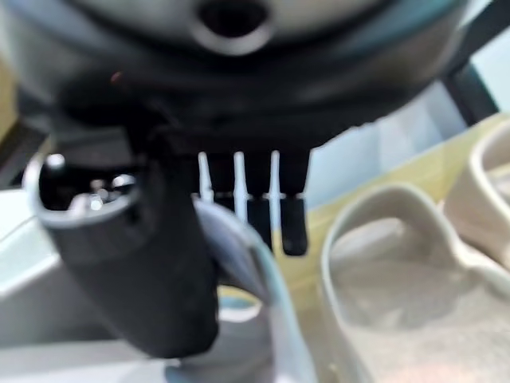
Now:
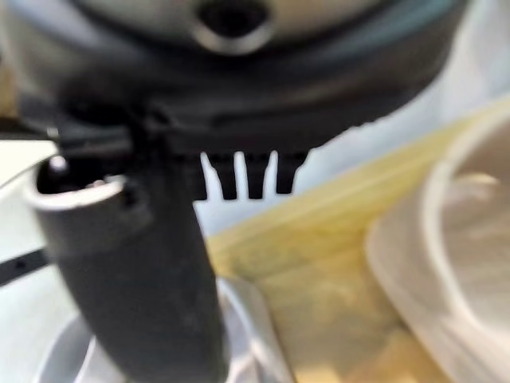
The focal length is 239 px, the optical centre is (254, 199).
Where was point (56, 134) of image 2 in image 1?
on the gripper
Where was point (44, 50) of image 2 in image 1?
on the gripper
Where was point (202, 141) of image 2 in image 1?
on the gripper
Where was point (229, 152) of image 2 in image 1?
on the gripper
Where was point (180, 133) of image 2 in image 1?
on the gripper
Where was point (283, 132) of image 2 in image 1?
on the gripper
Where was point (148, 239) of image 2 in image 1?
on the gripper
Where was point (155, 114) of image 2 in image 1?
on the gripper
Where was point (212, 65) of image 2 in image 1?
on the gripper
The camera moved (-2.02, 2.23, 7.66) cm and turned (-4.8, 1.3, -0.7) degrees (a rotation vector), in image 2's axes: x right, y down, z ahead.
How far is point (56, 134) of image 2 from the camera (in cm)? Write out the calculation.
Same point in image 1: it moves with the camera, so can't triangulate
Depth by eye: about 5.0 cm
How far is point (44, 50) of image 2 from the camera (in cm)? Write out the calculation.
Same point in image 1: it moves with the camera, so can't triangulate
Depth by eye: about 4.3 cm
